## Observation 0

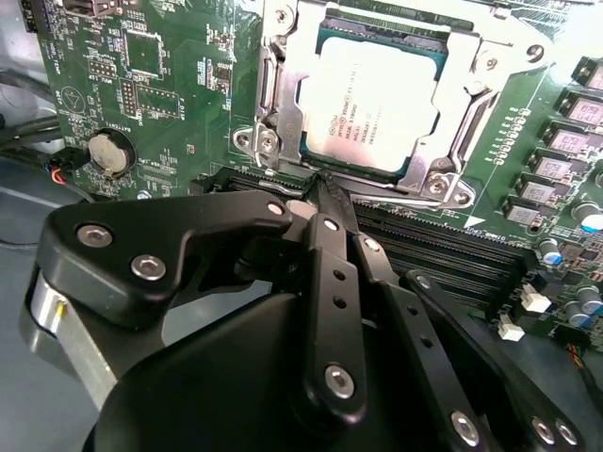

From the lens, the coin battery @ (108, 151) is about 177 mm away.
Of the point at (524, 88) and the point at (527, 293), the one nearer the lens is the point at (524, 88).
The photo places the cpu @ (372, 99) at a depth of 131 mm.
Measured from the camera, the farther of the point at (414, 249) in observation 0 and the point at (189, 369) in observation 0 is the point at (414, 249) in observation 0.
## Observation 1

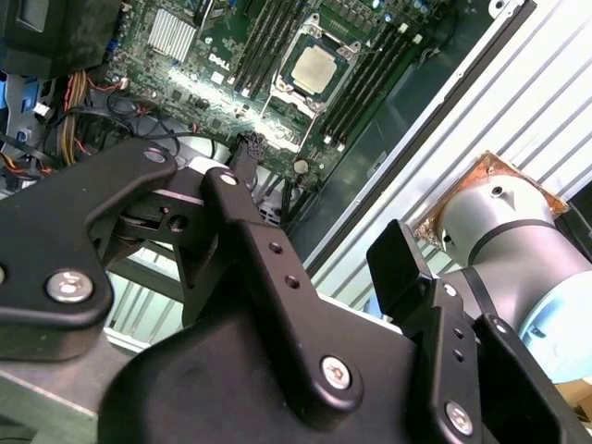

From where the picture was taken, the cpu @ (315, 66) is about 423 mm away.
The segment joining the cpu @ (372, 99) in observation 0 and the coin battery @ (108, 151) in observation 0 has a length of 126 mm.
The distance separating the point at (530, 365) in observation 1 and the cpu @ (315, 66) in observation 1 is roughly 390 mm.
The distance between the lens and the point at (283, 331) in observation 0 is 79 mm.
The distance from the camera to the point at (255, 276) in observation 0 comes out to 114 mm.
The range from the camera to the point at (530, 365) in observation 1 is 103 mm.
